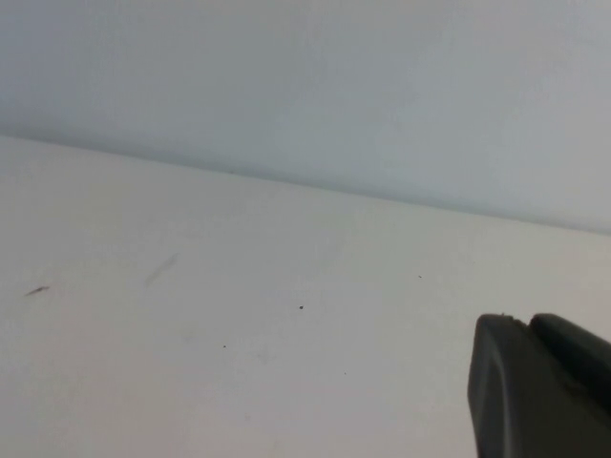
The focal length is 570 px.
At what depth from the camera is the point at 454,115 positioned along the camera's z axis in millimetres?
706

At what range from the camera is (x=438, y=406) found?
1.379 ft

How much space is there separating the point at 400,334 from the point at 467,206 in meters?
0.329

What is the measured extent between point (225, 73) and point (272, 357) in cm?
40.4

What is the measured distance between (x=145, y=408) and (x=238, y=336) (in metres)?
0.101

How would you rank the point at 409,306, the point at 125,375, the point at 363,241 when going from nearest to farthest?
the point at 125,375, the point at 409,306, the point at 363,241

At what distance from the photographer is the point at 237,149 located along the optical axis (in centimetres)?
77.0

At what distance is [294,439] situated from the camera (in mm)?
378

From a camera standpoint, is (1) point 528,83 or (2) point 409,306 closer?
(2) point 409,306

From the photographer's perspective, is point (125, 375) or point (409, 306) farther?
point (409, 306)

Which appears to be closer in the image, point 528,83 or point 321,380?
point 321,380

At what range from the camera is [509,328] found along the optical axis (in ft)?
0.336

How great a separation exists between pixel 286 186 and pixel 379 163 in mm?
127

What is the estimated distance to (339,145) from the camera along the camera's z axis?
0.747m

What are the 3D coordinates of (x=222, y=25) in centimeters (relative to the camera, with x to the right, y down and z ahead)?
(-9.3, -24.9, 68.2)

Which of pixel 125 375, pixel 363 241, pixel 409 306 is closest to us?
pixel 125 375

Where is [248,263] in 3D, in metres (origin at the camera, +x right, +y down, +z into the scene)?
(-0.053, 0.027, 0.573)

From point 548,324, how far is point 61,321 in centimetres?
42.5

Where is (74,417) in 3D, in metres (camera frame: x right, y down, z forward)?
(-0.146, 0.117, 0.374)

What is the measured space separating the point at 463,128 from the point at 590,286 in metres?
0.236

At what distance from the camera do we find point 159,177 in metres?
0.746

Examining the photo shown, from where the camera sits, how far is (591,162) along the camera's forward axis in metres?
0.714

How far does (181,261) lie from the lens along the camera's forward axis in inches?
22.08
